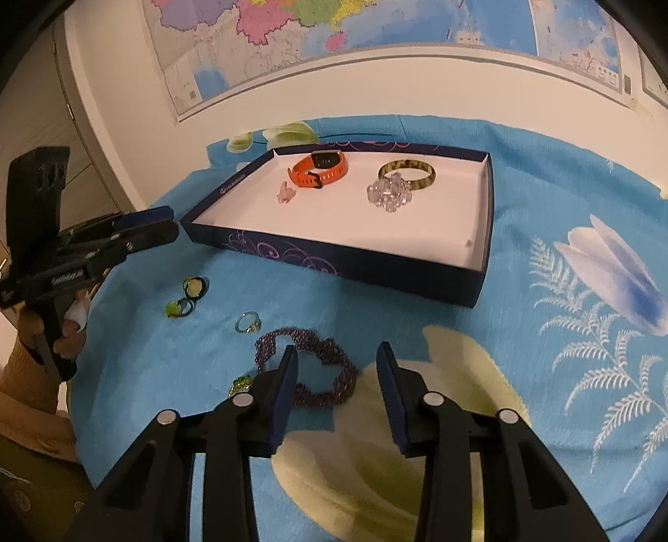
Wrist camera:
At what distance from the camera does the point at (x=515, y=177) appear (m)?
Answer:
Around 0.225 m.
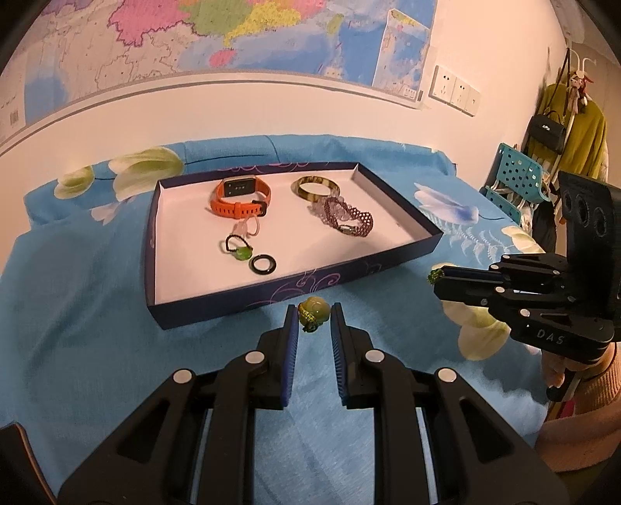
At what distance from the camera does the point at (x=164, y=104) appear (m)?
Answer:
Around 0.248 m.
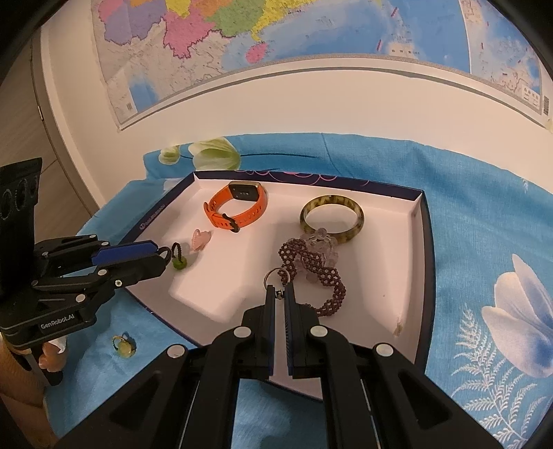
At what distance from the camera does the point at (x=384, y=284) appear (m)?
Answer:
Around 0.144 m.
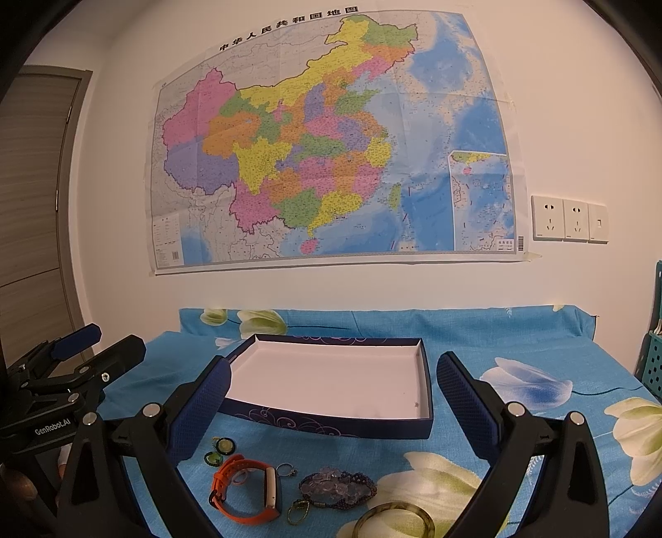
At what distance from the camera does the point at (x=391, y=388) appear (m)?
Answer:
Around 0.315 m.
